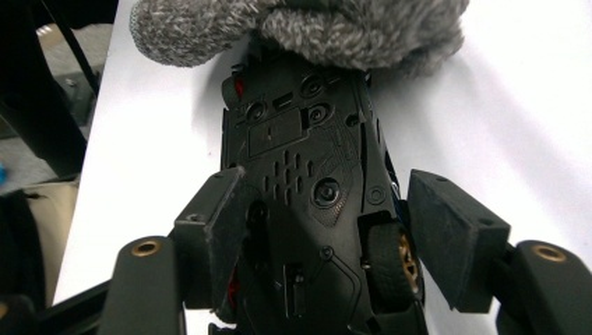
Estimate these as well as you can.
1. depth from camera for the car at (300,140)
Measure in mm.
100
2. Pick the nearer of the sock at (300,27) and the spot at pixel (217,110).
sock at (300,27)
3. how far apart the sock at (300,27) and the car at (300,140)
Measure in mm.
44
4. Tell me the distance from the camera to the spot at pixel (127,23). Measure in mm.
233
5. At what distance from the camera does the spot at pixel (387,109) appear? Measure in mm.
176
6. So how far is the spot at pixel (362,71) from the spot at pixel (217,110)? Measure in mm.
106
